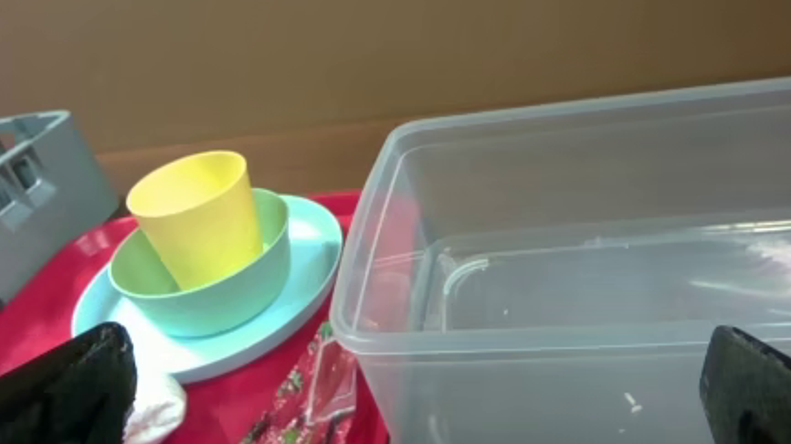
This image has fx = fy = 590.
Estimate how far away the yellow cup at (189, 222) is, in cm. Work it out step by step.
True span ~ 6.3 cm
Edge pixels: (150, 240), (250, 196)
Span in the image = sqrt((250 - 150)**2 + (240 - 196)**2) = 109 px
Depth = focal length * true span / span in the image = 590 * 6.3 / 109 = 34.1 cm
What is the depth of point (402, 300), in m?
0.32
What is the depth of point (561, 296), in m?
0.35
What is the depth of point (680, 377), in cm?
20.5
